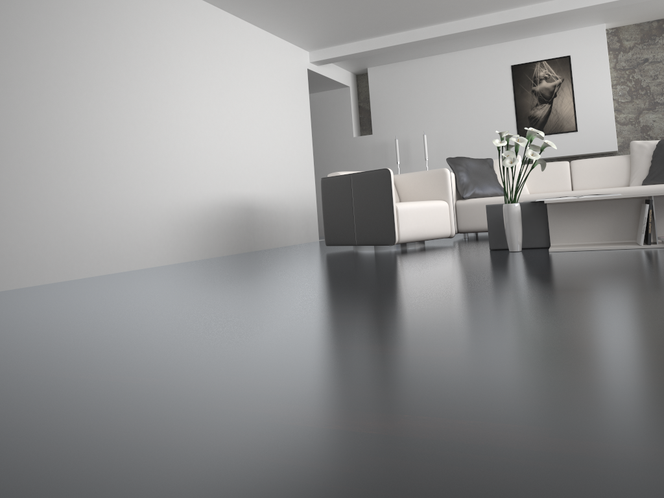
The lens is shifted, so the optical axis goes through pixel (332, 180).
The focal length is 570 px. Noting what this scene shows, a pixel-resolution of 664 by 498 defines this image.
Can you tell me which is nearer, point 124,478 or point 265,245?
point 124,478

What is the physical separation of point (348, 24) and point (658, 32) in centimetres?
401

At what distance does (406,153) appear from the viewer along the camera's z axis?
8350 millimetres

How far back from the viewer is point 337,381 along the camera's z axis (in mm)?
1097

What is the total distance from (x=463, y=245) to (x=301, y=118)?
325cm

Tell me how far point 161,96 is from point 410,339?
404 centimetres

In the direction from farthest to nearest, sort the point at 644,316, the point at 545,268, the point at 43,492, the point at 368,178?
the point at 368,178 > the point at 545,268 > the point at 644,316 > the point at 43,492

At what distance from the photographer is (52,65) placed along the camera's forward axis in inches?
156

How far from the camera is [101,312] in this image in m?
2.27

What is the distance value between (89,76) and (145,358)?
3.36 m

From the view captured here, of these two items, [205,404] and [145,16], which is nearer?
[205,404]

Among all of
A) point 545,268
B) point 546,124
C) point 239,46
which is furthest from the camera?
point 546,124

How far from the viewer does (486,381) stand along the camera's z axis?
1.03 meters

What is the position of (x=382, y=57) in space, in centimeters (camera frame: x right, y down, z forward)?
(71, -175, 810)

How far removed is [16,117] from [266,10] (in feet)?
9.80

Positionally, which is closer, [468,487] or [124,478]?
[468,487]

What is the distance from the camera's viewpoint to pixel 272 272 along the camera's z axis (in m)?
3.48

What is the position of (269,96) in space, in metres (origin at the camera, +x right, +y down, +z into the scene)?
(-0.72, -0.97, 6.56)

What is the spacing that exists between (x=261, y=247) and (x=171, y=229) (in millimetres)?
1420

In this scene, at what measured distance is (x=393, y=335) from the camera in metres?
1.47

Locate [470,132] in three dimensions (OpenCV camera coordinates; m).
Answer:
(1.93, -0.67, 7.96)

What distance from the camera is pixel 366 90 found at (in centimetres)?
895

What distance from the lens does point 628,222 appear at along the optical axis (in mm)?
3580
